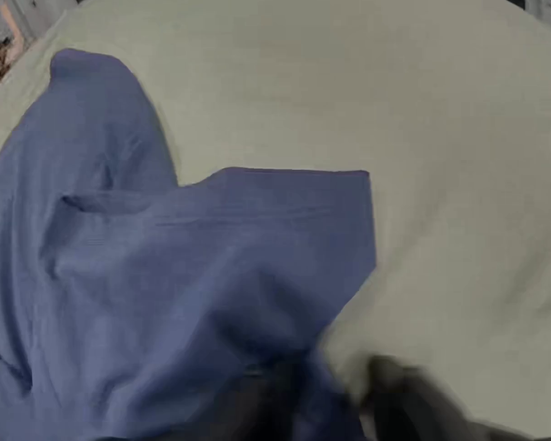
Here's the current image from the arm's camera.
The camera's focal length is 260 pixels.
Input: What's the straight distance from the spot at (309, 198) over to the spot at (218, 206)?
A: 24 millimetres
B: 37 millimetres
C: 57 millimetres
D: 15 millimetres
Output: B
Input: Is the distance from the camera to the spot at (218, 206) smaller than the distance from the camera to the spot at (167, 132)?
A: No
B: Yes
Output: B
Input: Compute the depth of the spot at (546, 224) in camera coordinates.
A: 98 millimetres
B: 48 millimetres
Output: A
